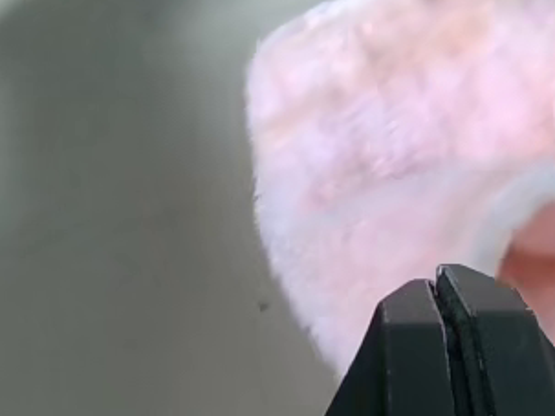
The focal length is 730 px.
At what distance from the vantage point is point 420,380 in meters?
0.07

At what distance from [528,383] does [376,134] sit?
132mm

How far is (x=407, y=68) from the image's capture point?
214 millimetres

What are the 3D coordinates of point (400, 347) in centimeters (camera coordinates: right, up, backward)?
(1.2, -1.4, -7.0)

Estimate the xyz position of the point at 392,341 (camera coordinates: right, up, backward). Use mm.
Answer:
(12, -13, -71)

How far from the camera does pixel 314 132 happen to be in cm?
20.0

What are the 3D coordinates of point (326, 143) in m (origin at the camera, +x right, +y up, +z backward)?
(0.014, 0.017, -0.194)

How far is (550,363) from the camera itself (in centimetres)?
6.6

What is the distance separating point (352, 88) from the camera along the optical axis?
0.21 metres

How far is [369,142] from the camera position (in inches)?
7.43

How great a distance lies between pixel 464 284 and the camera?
82 millimetres

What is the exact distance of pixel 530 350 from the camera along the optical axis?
0.221 ft

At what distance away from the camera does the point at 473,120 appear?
0.636ft
